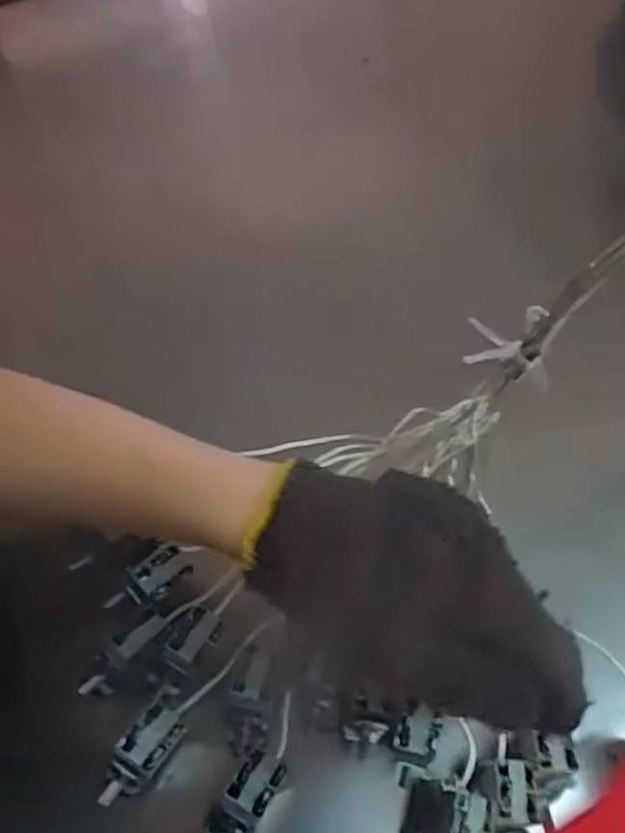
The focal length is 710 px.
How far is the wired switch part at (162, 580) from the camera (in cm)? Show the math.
Opposite edges: (130, 598), (186, 552)
True size ≈ 4.1 cm
Size in pixels = √((186 − 130)² + (598 − 552)²) = 72 px
Depth = focal length × true size / size in pixels = 710 × 4.1 / 72 = 40.4 cm
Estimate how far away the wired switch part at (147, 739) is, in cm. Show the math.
Opposite edges: (179, 690), (99, 803)
True size ≈ 7.1 cm
Size in pixels = √((179 − 99)² + (803 − 690)²) = 138 px
Depth = focal length × true size / size in pixels = 710 × 7.1 / 138 = 36.5 cm
